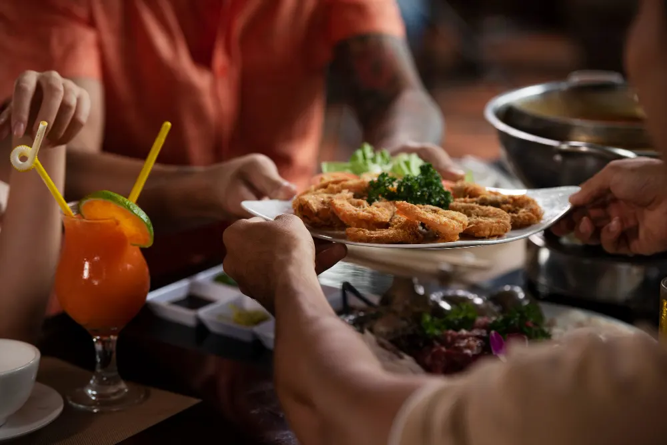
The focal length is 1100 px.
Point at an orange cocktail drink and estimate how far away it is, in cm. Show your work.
Position in the image: (100, 271)
Edge pixels: (44, 121), (112, 409)
Size in the image = sqrt((112 - 44)**2 + (409 - 121)**2) = 296 px
Physical size ~ 27.0 cm
Distance = focal length * physical size / size in the image = 1100 * 27.0 / 296 = 100.3 cm
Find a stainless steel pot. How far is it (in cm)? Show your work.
Position in the image: (568, 127)
Edge pixels: (499, 137), (640, 118)
Size in the image = sqrt((640 - 499)**2 + (137 - 118)**2) = 142 px
Physical size ~ 16.6 cm
Distance = focal length * physical size / size in the image = 1100 * 16.6 / 142 = 128.6 cm
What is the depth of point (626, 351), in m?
0.71
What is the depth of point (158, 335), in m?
1.14
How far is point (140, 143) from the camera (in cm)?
168.6
